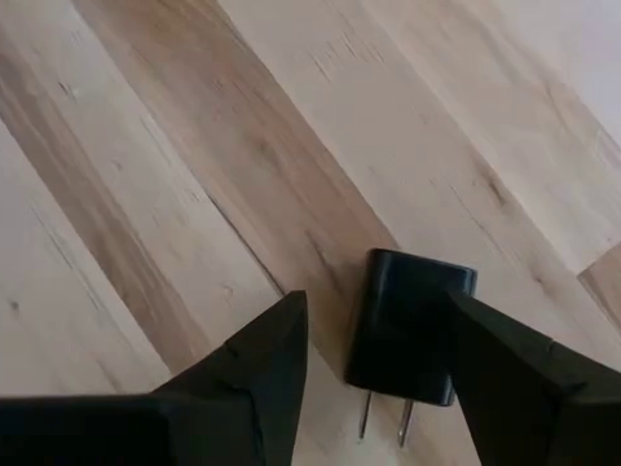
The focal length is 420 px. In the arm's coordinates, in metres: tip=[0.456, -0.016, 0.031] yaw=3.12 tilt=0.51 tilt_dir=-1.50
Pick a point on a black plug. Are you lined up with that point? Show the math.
Black plug: at (409, 328)
Going straight down, the gripper lands at: (383, 305)
Gap right in the picture ~ 0.007 m
Gap up in the picture ~ -0.007 m
Picture right, in the arm's axes = (cos(yaw), sin(yaw)) = (cos(3.12), sin(3.12)) = (-1.000, 0.022)
Picture up, in the arm's axes = (-sin(yaw), cos(yaw)) = (-0.022, -1.000)
Move = gap right * picture right + gap up * picture up = 0.007 * (-1.000, 0.022) + (-0.007) * (-0.022, -1.000) = (-0.007, 0.007) m
Target = tip + move = (0.456, -0.016) + (-0.007, 0.007) = (0.449, -0.009) m
Length of the move = sqrt((-0.007)**2 + 0.007**2) = 0.010 m
Lined up (within 0.02 m)? 0.010 < 0.02, so yes
